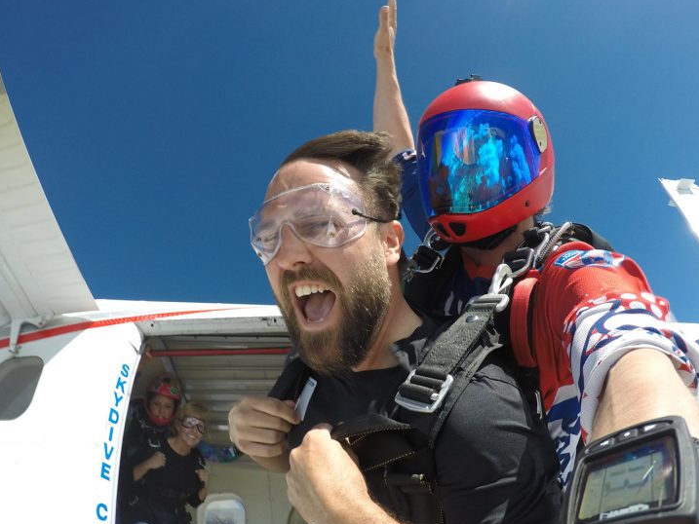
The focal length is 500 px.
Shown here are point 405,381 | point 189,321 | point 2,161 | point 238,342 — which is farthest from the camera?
point 238,342

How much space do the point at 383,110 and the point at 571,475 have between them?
260 cm

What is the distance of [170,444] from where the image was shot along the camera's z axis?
4.15 meters

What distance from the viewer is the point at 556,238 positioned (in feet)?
4.90

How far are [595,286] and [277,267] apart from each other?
36.9 inches

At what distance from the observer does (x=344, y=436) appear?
3.86 feet

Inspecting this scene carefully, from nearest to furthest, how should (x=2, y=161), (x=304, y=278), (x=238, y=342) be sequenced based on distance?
(x=304, y=278) → (x=2, y=161) → (x=238, y=342)

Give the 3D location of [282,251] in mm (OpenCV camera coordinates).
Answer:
(-218, -33, 1607)

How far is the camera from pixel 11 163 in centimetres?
271

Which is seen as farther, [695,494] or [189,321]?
[189,321]

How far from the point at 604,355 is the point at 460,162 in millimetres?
1148

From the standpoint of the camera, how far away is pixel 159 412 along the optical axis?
4196mm

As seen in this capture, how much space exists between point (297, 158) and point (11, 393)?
2.36m

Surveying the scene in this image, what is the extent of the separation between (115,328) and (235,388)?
158 cm

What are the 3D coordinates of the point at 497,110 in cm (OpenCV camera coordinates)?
(60, -61, 202)

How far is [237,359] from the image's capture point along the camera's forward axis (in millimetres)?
4186

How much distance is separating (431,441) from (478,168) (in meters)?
1.13

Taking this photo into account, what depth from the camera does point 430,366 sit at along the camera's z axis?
1192 mm

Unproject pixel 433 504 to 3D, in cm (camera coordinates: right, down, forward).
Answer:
(20, 57, 117)

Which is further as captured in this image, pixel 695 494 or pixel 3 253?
pixel 3 253

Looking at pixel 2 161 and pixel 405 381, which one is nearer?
pixel 405 381

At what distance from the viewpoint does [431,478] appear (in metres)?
1.17

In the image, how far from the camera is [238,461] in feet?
15.6
